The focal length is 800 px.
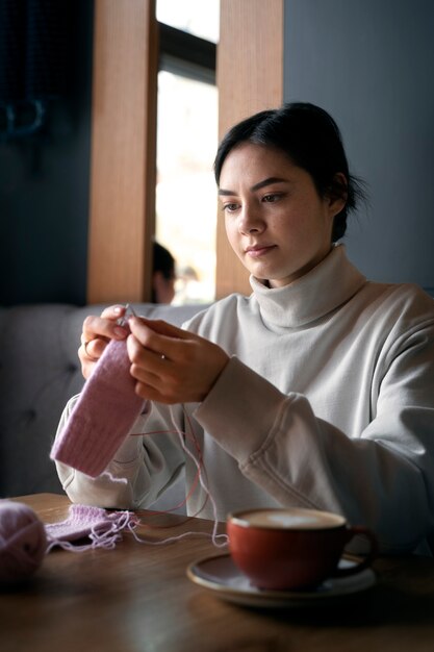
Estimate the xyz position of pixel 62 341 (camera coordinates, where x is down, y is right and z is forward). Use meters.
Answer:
(0.04, -0.37, 1.95)

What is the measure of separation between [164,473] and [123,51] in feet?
3.96

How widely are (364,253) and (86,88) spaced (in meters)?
1.01

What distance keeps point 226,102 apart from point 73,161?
0.57 metres

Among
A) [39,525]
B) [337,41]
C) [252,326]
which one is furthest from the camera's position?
[337,41]

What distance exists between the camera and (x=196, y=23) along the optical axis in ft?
6.28

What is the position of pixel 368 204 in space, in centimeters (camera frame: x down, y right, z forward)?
(-24, 30, 157)

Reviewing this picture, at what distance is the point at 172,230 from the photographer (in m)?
2.01

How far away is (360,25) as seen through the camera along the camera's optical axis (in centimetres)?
161

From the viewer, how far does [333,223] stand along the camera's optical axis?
138cm

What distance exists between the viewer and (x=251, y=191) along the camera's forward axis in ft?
4.08

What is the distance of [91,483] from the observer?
1.12 m

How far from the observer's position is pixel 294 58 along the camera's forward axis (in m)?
1.71

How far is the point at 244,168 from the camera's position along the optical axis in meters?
1.26

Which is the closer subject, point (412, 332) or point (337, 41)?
point (412, 332)

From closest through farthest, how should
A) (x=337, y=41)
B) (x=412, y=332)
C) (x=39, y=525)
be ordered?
(x=39, y=525) → (x=412, y=332) → (x=337, y=41)

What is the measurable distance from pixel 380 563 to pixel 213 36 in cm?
141

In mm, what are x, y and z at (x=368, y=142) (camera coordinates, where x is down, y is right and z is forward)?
(-363, 300, 1586)

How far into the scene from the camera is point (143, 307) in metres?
1.85

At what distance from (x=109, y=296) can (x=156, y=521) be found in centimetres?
116

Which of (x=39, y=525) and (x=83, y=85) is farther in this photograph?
(x=83, y=85)

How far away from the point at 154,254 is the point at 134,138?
0.99 ft

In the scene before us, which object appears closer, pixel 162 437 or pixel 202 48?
pixel 162 437
